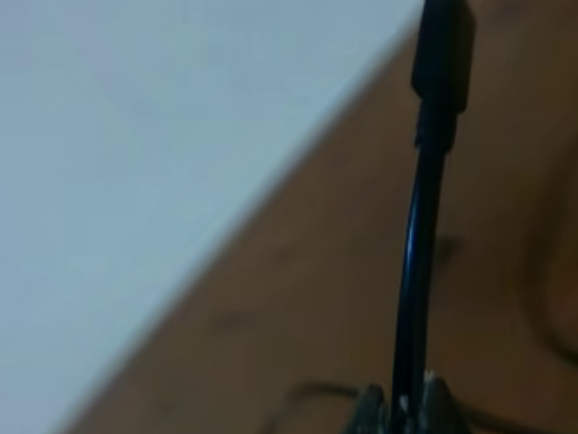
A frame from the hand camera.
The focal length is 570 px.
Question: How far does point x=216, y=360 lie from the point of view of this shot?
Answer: 51.3 cm.

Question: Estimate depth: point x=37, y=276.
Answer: 50.9 cm.

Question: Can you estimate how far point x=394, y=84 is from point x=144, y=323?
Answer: 33.8 cm.

